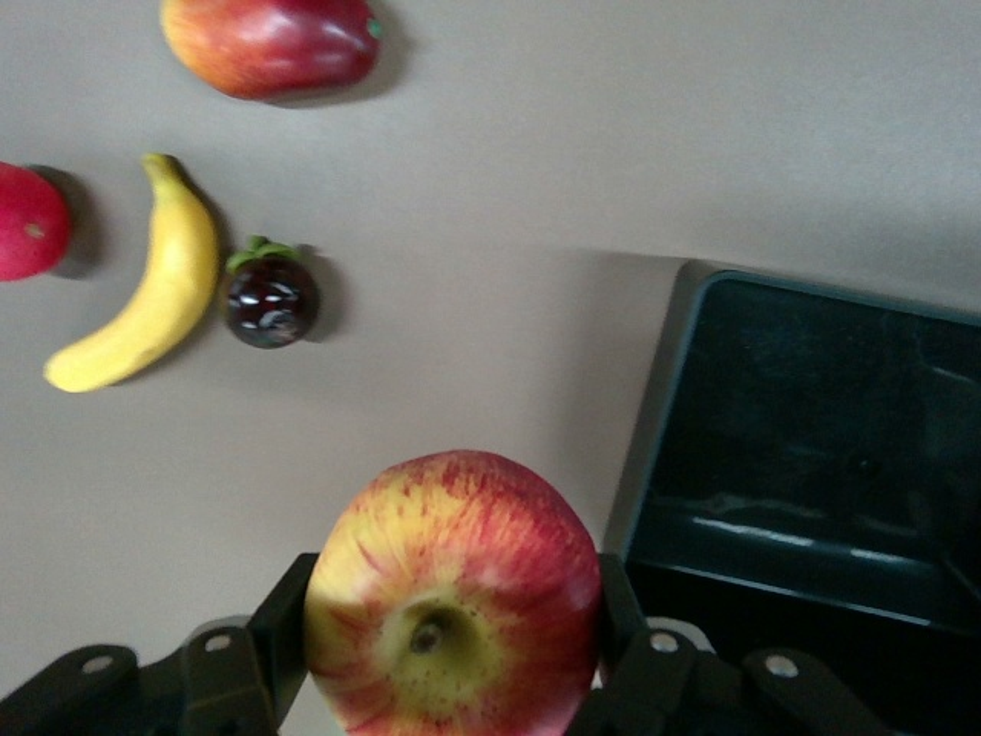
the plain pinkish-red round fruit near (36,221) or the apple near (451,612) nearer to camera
the apple

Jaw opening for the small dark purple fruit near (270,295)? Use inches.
roughly 2.3 inches

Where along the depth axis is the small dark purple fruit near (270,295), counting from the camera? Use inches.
roughly 14.2 inches

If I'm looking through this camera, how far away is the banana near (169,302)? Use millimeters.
roughly 385 millimeters

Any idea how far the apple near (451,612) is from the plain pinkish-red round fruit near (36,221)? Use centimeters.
roughly 40.2 centimeters

